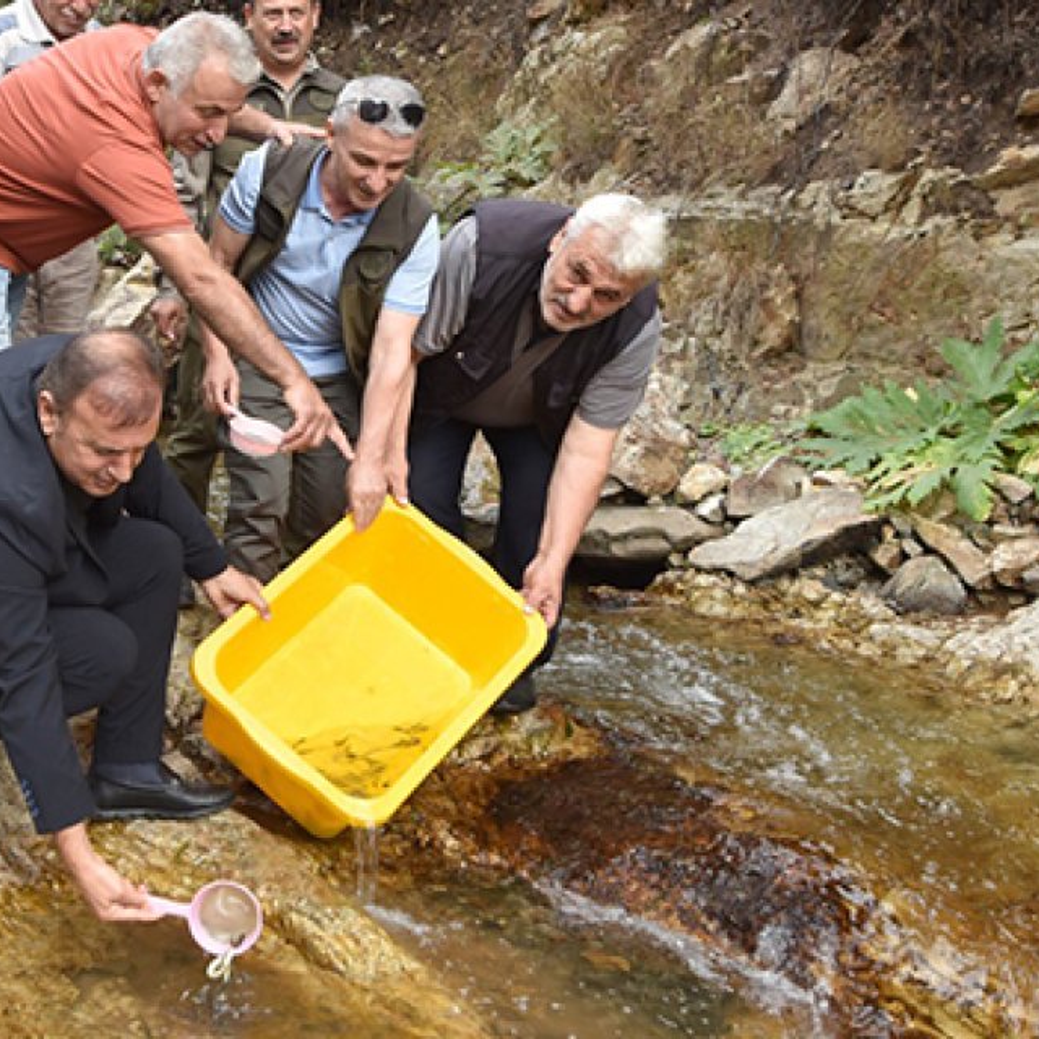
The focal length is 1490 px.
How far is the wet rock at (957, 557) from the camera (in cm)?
505.9
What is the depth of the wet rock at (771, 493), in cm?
568.8
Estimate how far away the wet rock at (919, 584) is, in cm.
500.8
